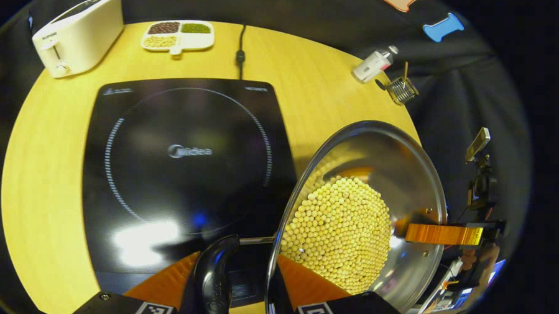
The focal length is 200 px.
more remote of the surface at (402, 208) and the surface at (145, 136) ... the surface at (402, 208)
more remote of the surface at (359, 234) and the surface at (310, 36) ... the surface at (310, 36)
more remote of the surface at (152, 228) and the surface at (303, 159) ... the surface at (303, 159)
the surface at (273, 289) camera depth ... 9 centimetres
